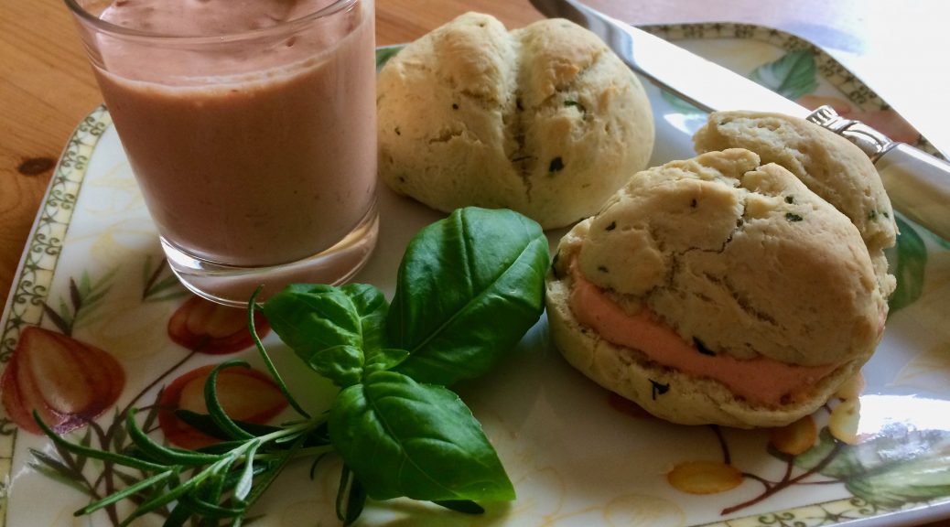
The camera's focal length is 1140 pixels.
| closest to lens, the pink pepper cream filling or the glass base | pink pepper cream filling |
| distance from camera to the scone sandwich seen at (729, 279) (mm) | 235 |
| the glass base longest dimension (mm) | 47 |
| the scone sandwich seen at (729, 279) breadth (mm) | 75 |
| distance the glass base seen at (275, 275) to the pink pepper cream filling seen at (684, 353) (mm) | 100 |
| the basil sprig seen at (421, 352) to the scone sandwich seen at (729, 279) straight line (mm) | 66 |
